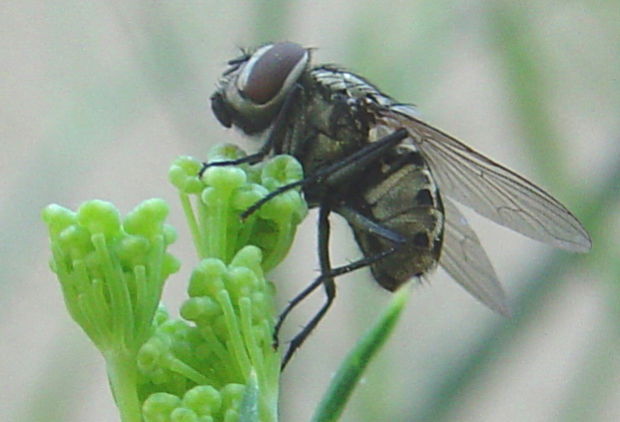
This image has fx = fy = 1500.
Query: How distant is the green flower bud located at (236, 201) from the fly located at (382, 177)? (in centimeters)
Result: 1.0 centimeters
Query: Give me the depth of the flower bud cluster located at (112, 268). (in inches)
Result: 1.2 inches
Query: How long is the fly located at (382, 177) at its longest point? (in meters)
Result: 0.011 meters
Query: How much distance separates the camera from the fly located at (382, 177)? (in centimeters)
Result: 4.2 centimeters
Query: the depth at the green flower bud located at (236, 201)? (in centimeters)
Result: 3.3 centimeters
